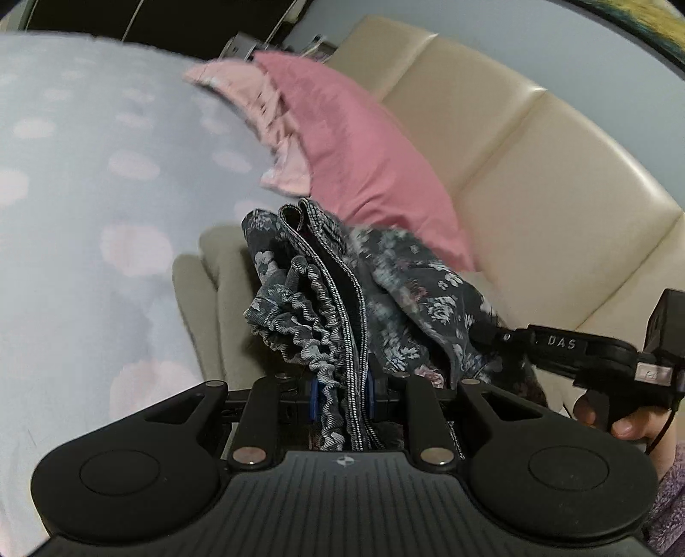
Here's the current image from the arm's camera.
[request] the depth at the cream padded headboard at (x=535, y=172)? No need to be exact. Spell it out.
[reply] Sixty-eight centimetres
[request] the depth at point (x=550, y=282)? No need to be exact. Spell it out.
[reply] Sixty-seven centimetres
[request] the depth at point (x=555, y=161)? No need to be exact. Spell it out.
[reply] Sixty-four centimetres
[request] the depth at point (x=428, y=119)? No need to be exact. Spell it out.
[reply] Eighty-six centimetres
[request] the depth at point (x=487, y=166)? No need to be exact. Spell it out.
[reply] Seventy-six centimetres
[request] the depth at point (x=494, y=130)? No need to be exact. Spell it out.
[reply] Seventy-four centimetres
